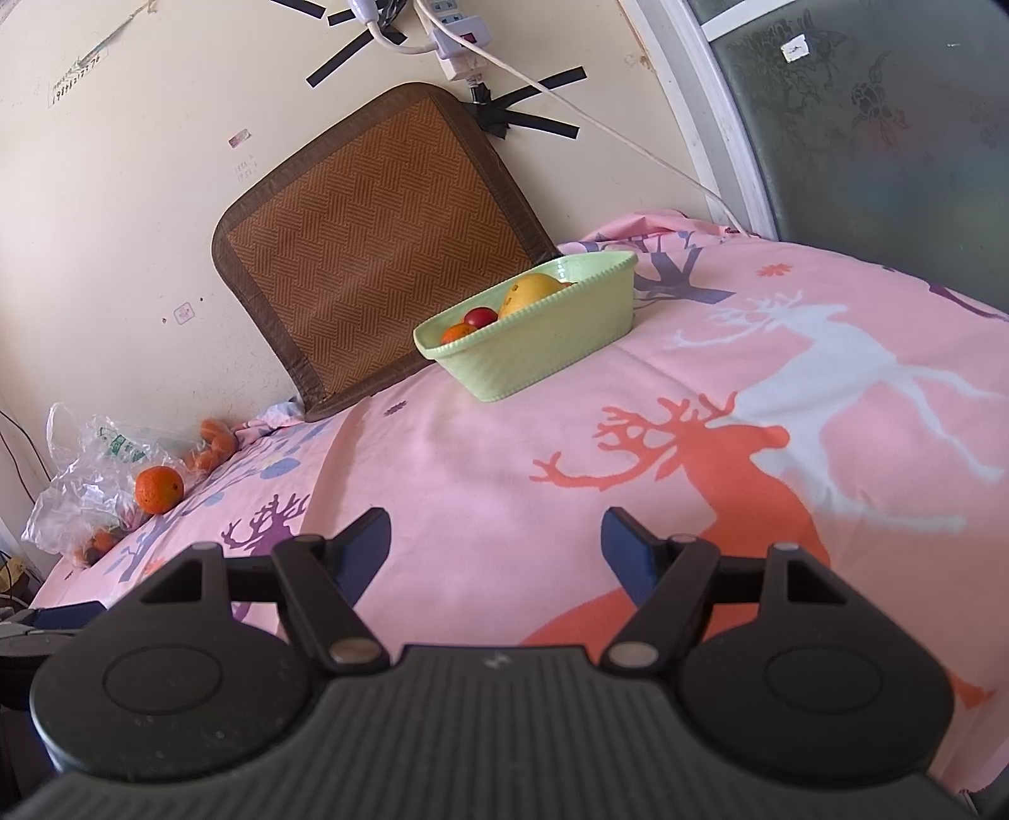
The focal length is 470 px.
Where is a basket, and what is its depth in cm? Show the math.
Location: (555, 331)
Endpoints: (445, 369), (632, 275)
Apparent span = sqrt((632 - 445)^2 + (369 - 275)^2) = 209 px
Actual span ≈ 15.0 cm
Distance = focal length * actual span / apparent span = 470 * 15.0 / 209 = 33.7 cm
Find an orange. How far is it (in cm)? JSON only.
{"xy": [159, 491], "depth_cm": 48.1}
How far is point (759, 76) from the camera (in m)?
0.36
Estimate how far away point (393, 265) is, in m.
0.57
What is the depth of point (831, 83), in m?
0.27
